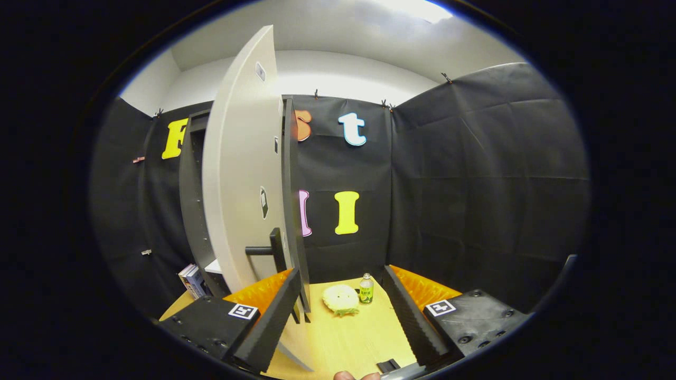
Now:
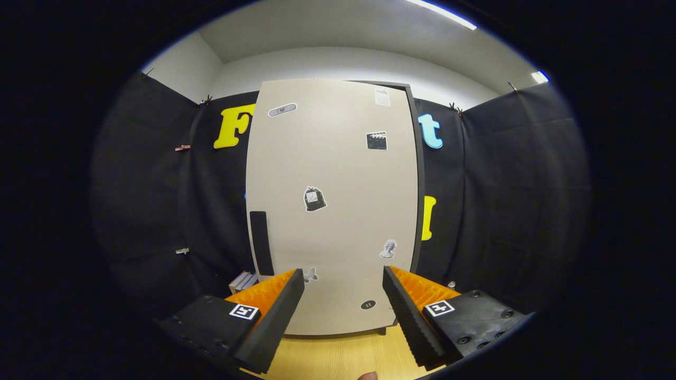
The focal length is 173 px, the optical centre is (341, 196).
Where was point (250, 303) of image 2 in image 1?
on the gripper
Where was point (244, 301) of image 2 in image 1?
on the gripper
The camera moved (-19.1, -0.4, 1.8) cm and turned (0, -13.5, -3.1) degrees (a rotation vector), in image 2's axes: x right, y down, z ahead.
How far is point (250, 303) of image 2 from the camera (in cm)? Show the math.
In image 1: it moves with the camera, so can't triangulate
Depth ≈ 7.5 cm
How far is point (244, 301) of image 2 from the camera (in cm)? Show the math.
In image 1: it moves with the camera, so can't triangulate
Depth ≈ 7.5 cm
